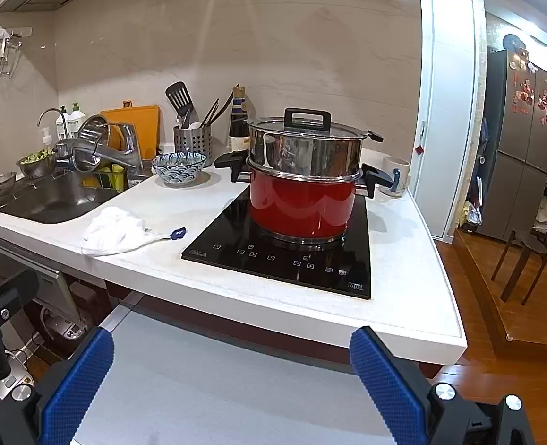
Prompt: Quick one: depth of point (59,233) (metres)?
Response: Approximately 0.486 metres.

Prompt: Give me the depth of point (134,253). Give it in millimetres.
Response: Approximately 451 millimetres.

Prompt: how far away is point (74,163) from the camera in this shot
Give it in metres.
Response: Approximately 0.952 metres.

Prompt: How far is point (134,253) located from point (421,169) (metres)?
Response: Approximately 2.364 metres.

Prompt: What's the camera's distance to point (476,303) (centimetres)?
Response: Approximately 164.0 centimetres.

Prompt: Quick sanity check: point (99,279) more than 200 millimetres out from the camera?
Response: Yes.

